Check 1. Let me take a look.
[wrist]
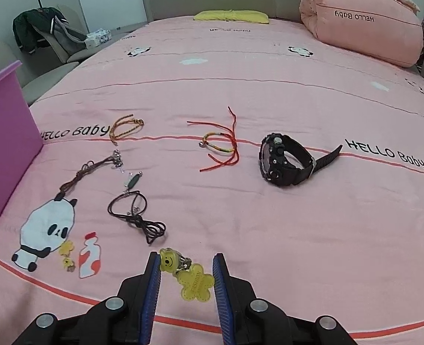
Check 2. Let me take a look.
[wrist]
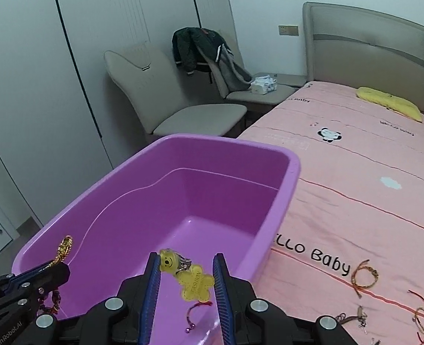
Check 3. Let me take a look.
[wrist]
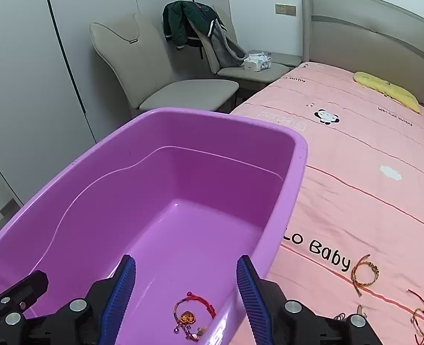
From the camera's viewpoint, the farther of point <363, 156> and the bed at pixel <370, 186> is point <363, 156>.
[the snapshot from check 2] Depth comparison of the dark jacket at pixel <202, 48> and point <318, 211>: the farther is the dark jacket at pixel <202, 48>.
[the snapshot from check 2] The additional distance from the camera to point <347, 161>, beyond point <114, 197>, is 28.9cm.
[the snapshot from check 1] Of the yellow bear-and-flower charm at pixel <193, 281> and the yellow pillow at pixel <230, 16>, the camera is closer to the yellow bear-and-flower charm.
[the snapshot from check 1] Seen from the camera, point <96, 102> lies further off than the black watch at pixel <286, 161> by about 21.4cm.
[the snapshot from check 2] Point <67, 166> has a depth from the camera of 97.8cm.
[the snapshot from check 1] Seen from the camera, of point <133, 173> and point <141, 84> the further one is point <141, 84>.
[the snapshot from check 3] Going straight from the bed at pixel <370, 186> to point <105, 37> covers 109.8cm.
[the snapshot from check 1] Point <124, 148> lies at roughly 32.6cm from the camera.
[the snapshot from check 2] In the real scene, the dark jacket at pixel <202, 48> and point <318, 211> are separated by 116.6cm, point to point.
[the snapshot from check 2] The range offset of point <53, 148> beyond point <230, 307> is 82.4cm.
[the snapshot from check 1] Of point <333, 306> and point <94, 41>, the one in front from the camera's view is point <333, 306>.
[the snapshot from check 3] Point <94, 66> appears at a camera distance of 93.5cm.
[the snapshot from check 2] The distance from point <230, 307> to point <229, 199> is 34.0cm.
